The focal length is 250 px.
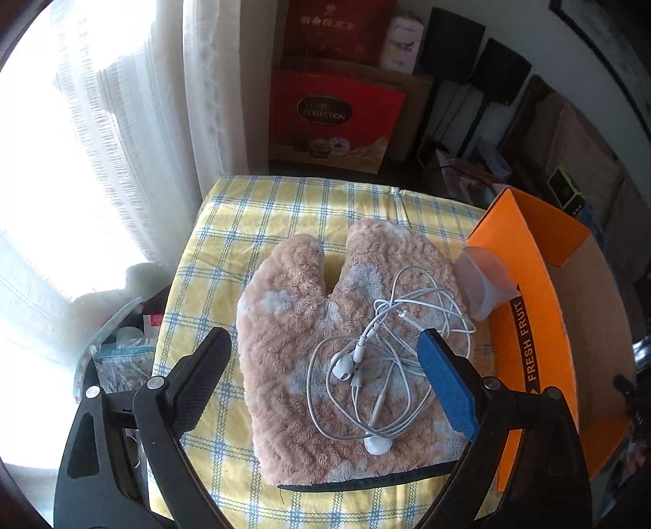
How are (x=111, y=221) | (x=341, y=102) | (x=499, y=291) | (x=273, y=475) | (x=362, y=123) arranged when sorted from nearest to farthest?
1. (x=273, y=475)
2. (x=499, y=291)
3. (x=111, y=221)
4. (x=341, y=102)
5. (x=362, y=123)

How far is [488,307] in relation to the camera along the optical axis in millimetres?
151

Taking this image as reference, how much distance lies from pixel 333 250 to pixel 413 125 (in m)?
0.535

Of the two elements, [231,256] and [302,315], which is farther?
[231,256]

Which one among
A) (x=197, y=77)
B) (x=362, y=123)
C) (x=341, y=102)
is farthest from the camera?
(x=362, y=123)

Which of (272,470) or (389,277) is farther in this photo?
(389,277)

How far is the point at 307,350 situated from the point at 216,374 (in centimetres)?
6.6

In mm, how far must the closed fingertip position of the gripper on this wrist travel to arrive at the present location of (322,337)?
23

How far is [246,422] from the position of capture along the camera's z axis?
5.71 inches

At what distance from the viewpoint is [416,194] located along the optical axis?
0.305 meters

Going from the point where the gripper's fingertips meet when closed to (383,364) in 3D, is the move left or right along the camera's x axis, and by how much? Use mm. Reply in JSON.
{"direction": "right", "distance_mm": 37}

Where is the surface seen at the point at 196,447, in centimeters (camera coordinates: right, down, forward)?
(-9.1, 13.3, 12.7)

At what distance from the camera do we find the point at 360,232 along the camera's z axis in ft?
0.675

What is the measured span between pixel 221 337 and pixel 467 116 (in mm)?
1097

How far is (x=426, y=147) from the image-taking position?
2.753 ft

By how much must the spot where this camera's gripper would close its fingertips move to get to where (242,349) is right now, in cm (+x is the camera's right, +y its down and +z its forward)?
(-5.0, 2.0, 1.4)

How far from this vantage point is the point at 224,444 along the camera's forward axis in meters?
0.133

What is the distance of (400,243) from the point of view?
0.665 feet

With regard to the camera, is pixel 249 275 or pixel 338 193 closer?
pixel 249 275

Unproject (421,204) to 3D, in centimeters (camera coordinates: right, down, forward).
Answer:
(12.4, -7.2, 29.4)

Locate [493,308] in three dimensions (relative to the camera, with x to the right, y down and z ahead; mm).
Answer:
(125, 34, 152)

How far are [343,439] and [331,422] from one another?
0.040 ft

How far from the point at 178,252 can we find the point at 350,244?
0.318 m

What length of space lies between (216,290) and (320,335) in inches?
4.02

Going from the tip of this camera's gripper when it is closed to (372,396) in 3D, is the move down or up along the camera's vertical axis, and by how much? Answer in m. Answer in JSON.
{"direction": "down", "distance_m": 0.043}

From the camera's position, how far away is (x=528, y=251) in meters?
0.167

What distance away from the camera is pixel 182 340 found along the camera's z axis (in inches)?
6.70
